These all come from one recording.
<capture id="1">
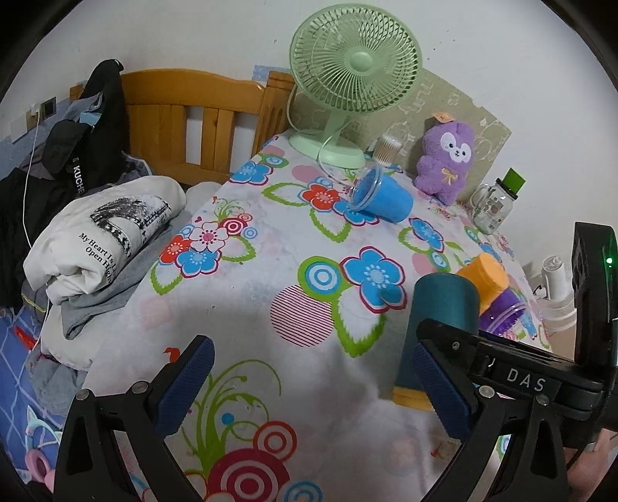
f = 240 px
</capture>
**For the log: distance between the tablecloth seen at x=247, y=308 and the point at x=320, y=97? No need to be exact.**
351mm

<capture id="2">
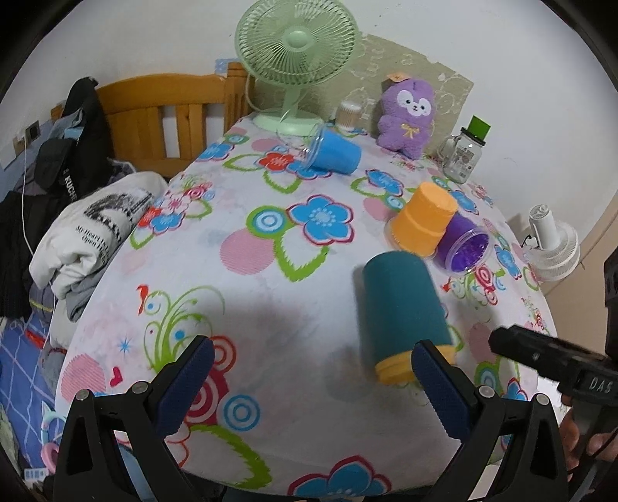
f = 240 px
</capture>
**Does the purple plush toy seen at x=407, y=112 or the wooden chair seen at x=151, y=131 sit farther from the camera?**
the wooden chair

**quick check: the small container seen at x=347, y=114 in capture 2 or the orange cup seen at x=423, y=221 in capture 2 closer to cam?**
the orange cup

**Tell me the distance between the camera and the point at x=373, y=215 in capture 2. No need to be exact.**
316mm

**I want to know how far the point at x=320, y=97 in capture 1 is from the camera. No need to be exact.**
321mm

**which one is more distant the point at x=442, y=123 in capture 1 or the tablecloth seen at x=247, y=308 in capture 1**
the point at x=442, y=123 in capture 1

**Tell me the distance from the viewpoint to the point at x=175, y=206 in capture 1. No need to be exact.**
449mm

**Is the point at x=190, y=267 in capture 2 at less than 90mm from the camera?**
no

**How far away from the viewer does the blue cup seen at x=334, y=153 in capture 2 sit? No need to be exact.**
328mm

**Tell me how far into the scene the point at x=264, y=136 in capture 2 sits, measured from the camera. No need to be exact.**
419mm

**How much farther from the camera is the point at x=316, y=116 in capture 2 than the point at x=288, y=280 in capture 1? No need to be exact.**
281mm

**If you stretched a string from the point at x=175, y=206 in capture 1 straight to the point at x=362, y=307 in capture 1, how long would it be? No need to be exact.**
446mm

